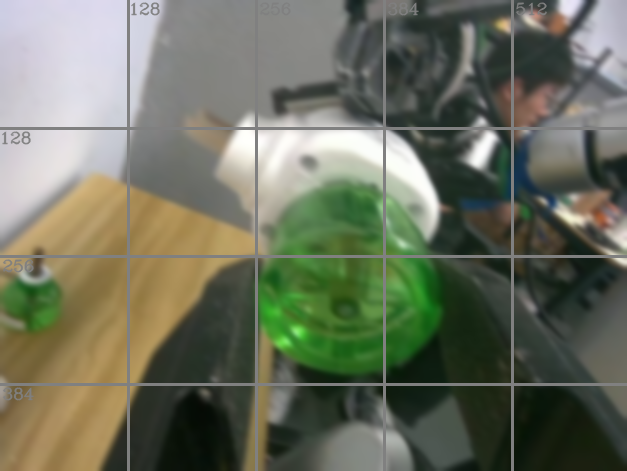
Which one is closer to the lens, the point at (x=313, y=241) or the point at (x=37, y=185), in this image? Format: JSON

{"answer": "point at (x=313, y=241)"}

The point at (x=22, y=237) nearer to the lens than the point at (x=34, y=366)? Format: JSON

{"answer": false}

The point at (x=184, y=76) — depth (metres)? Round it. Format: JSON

{"answer_m": 0.65}

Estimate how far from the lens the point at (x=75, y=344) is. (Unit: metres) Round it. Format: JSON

{"answer_m": 0.33}

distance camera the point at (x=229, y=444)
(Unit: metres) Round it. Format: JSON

{"answer_m": 0.06}

